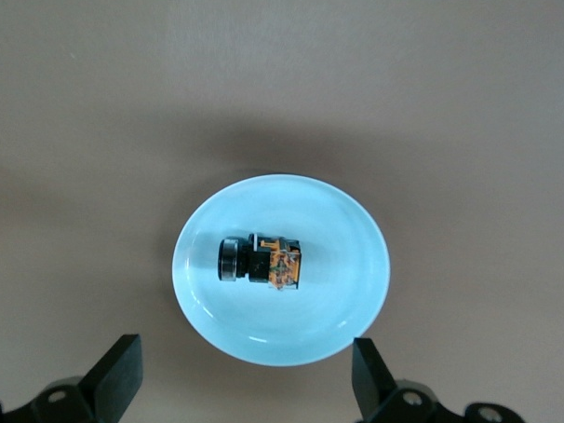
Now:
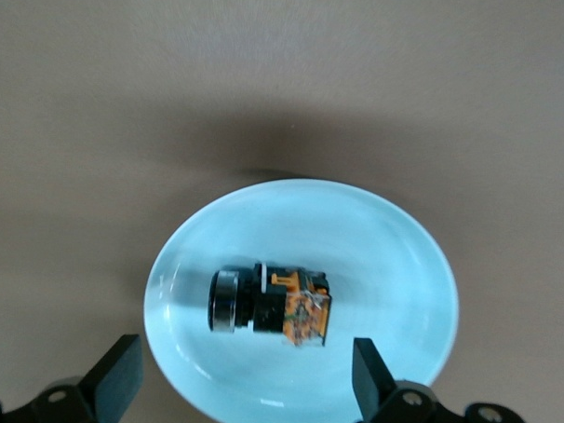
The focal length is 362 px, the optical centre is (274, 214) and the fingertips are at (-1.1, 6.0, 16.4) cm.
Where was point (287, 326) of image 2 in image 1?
[271, 275]
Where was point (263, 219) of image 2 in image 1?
[256, 202]
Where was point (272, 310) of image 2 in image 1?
[261, 263]
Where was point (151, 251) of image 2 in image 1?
[176, 227]
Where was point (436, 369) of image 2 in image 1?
[375, 309]
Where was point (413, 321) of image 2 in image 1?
[361, 276]
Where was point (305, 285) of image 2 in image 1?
[284, 247]
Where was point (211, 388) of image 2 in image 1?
[217, 326]
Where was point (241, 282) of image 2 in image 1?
[240, 246]
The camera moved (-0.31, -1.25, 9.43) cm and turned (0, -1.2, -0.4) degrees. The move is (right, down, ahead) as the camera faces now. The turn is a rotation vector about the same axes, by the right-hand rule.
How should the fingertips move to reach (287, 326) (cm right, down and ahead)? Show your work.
In image 1: (271, 275)
Lens distortion: small
Corrected for the turn = (271, 275) rotated by (0, 1.2, 0.4) degrees = (278, 275)
Shift in y = 275 - 326 = -51 px
Pixels from centre = 275 - 214 = 61 px
Depth = (focal length × move down - pixels from centre × move ahead) / shift = (362 × (-1.25) - 61 × 9.43) / (-51) = (-452.5 - 575.23) / (-51) = -1027.73 / (-51) = 20.2 cm
Right of the camera = (x - centre x) × depth / focal length = (287 - 274) × 20.2 / 362 = 0.7 cm
Down from the camera = (y - centre y) × depth / focal length = (326 - 214) × 20.2 / 362 = 6.2 cm
Offset = (right, down, depth) - fingertips = (0.7, 6.2, 20.2) - (-1.1, 6.0, 16.4) = (1.8, 0.2, 3.8) cm
Between the fingers? no
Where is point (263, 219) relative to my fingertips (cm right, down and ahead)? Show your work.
In image 1: (256, 202)
Lens distortion: small
Corrected for the turn = (256, 202) rotated by (0, 1.2, 0.4) degrees = (264, 202)
Shift in y = 202 - 219 = -17 px
Pixels from centre = 202 - 214 = -12 px
Depth = (focal length × move down - pixels from centre × move ahead) / shift = (362 × (-1.25) - (-12) × 9.43) / (-17) = (-452.5 - (-113.16)) / (-17) = -339.34 / (-17) = 20.0 cm
Right of the camera = (x - centre x) × depth / focal length = (263 - 274) × 20.0 / 362 = -0.6 cm
Down from the camera = (y - centre y) × depth / focal length = (219 - 214) × 20.0 / 362 = 0.3 cm
Offset = (right, down, depth) - fingertips = (-0.6, 0.3, 20.0) - (-1.1, 6.0, 16.4) = (0.5, -5.7, 3.6) cm
Between the fingers? no
